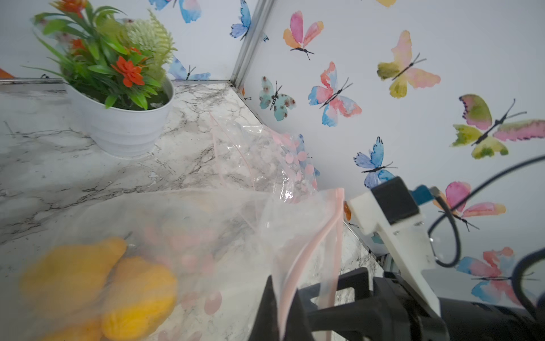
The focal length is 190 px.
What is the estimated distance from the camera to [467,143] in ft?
1.298

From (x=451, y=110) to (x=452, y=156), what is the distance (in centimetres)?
9.3

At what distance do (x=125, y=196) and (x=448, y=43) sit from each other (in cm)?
62.4

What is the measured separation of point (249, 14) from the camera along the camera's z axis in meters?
0.514

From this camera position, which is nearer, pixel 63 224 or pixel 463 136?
pixel 63 224

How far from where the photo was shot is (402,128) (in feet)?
1.478

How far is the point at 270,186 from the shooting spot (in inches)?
18.40

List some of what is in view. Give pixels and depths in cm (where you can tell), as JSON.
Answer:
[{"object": "table", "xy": [59, 164], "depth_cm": 27.0}, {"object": "bag", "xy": [229, 225]}]

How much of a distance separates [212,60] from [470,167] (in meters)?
0.675

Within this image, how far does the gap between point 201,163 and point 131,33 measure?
0.218 meters

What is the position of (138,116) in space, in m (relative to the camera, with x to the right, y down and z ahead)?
(-0.185, -0.073, 0.258)

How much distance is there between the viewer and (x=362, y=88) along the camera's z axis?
1.541 feet

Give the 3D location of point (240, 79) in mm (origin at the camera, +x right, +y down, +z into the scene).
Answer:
(-114, -296, 641)

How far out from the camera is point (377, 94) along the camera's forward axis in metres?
0.456

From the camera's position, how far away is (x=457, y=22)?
0.351 m

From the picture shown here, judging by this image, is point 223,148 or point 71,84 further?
point 223,148

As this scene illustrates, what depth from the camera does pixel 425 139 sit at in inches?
17.03

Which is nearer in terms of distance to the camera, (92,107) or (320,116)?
(92,107)
